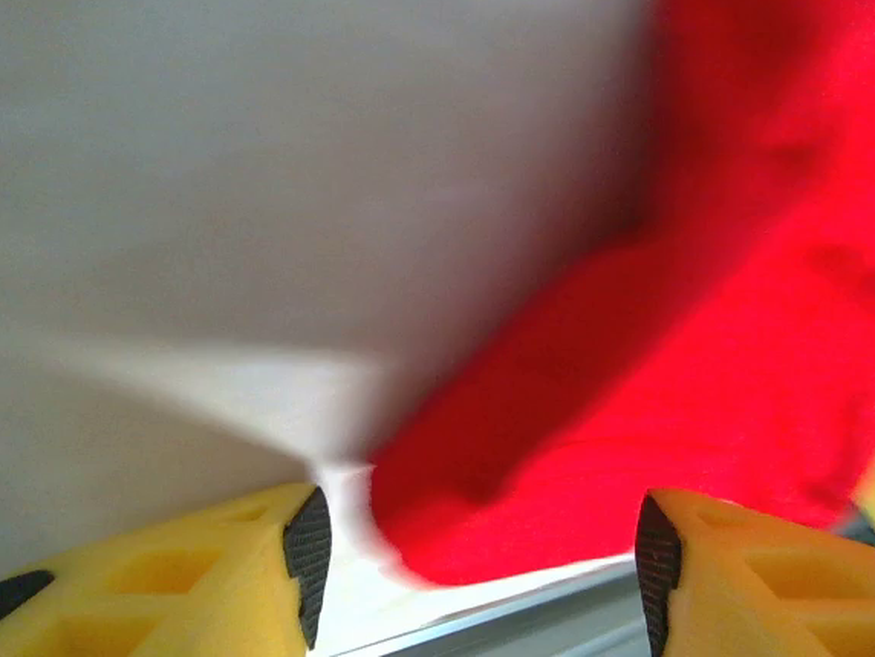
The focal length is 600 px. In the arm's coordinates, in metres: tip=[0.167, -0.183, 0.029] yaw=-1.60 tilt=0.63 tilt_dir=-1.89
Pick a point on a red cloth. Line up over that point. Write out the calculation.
Red cloth: pixel (735, 354)
Where the gripper would land: (464, 490)
Error right in the image ≈ 0.062 m
Error up in the image ≈ 0.002 m
Image right, in the arm's axes = (cos(yaw), sin(yaw)) = (cos(-1.60), sin(-1.60)) = (-0.029, -1.000)
Image up, in the arm's axes = (-sin(yaw), cos(yaw)) = (1.000, -0.029)
Move = error right * image right + error up * image up = 0.062 * (-0.029, -1.000) + 0.002 * (1.000, -0.029) = (0.000, -0.062) m
Target = tip + move = (0.167, -0.183) + (0.000, -0.062) = (0.167, -0.245) m
Distance to move = sqrt(0.000^2 + (-0.062)^2) = 0.062 m
Lined up before the move (within 0.02 m)? 0.062 >= 0.02, so no
